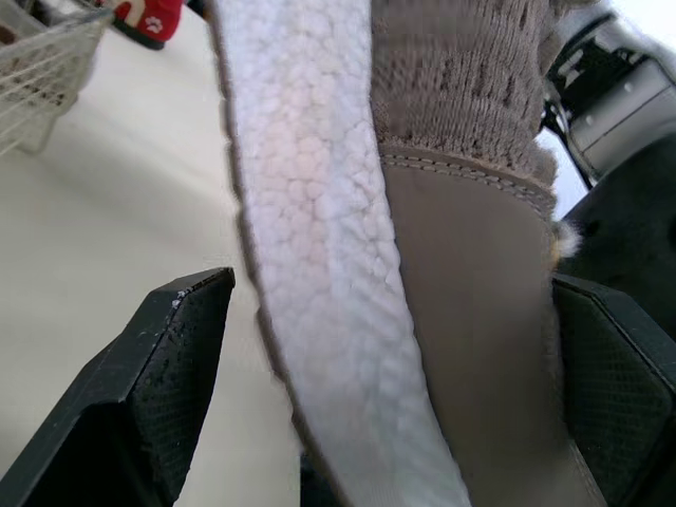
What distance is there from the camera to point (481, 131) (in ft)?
0.29

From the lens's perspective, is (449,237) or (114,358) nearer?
(114,358)

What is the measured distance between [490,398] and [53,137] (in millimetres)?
333

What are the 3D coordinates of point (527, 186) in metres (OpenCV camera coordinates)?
(0.040, -0.014, 0.089)

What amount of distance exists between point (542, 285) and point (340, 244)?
4.1 cm

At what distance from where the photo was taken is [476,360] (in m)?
0.08

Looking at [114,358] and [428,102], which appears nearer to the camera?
[114,358]

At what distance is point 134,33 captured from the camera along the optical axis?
0.46 m

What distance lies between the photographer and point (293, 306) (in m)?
0.07

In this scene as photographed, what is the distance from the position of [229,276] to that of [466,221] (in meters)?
0.05

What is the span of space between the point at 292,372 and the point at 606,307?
0.183ft

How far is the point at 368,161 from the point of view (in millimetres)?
77

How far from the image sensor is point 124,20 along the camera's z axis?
452 mm

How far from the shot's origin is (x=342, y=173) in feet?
0.25

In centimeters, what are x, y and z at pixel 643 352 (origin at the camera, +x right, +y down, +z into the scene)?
(4.6, 1.5, 6.2)

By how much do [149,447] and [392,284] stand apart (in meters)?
0.05

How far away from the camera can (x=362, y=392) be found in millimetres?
70

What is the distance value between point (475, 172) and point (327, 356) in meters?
0.05

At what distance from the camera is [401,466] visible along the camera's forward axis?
0.07 meters

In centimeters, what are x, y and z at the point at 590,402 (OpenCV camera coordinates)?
(4.4, 2.6, 7.3)

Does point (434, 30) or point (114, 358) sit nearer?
point (114, 358)
